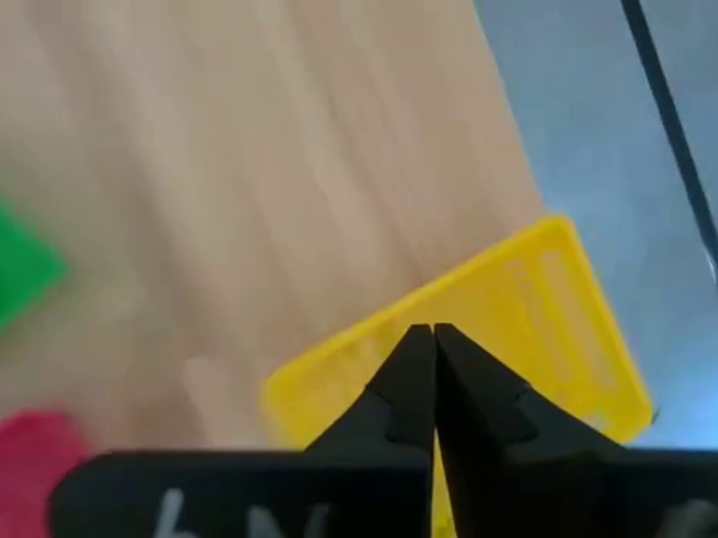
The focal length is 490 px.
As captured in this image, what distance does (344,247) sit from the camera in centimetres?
39.5

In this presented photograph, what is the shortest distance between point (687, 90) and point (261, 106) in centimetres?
144.0

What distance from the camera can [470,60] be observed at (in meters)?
0.422

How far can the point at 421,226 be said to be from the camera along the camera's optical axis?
0.411 m

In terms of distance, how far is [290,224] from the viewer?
15.13 inches

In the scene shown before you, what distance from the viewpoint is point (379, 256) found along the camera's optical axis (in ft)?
1.320

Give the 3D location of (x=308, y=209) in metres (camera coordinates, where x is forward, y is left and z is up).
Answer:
(0.388, 0.040, 0.047)

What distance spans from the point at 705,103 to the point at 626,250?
0.514 meters

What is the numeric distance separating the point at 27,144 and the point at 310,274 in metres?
0.219

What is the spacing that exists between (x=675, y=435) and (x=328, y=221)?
1392mm

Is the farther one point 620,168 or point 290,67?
point 620,168

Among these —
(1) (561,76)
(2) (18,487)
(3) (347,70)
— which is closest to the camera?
(2) (18,487)

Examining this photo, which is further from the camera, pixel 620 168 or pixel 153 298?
pixel 620 168

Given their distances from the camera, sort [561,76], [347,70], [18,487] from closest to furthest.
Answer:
[18,487] < [347,70] < [561,76]

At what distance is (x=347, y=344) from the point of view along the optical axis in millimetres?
363

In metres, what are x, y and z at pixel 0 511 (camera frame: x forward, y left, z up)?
(0.324, 0.238, -0.162)

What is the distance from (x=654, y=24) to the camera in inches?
51.28

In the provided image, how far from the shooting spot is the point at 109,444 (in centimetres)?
35.0

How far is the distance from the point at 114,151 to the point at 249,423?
22.6cm

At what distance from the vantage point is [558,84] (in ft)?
4.054

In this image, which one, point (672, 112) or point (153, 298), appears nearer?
point (153, 298)

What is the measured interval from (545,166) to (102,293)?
3.714 feet

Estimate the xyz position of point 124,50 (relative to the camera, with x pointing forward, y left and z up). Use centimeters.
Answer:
(35.5, 17.2, 16.1)
